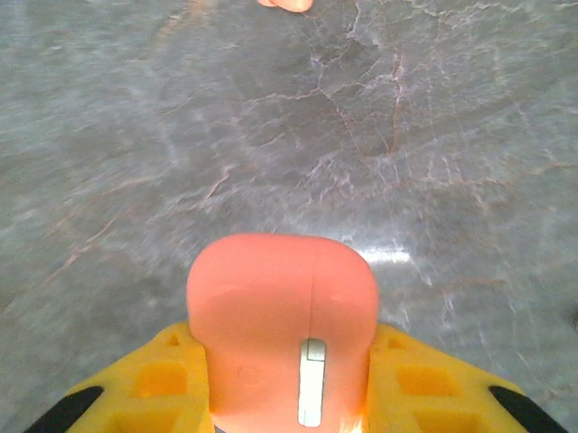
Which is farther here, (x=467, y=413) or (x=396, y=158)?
(x=396, y=158)

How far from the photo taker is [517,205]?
0.532ft

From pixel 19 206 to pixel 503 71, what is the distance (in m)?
0.247

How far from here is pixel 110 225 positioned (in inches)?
7.53

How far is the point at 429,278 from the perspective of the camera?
0.601 ft

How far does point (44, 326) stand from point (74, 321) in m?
0.024

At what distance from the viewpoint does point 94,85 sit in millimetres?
160

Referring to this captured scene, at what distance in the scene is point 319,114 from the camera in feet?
0.508

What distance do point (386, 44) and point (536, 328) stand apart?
0.550 ft

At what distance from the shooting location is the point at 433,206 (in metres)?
0.167

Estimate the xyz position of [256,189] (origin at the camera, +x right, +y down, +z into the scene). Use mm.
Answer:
(-17, -12, 173)

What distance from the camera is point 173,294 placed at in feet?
0.679

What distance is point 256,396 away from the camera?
0.264 feet

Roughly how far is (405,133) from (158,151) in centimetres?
11.5

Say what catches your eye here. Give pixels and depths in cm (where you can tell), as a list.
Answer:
- coral-pink pebble-shaped charging case (282, 316): 7.6 cm
- coral-pink earbud (286, 4)

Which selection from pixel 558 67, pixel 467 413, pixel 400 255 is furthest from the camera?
pixel 400 255

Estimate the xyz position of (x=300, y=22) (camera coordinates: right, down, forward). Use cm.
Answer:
(0.3, -7.7, 14.1)

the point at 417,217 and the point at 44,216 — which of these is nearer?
the point at 417,217
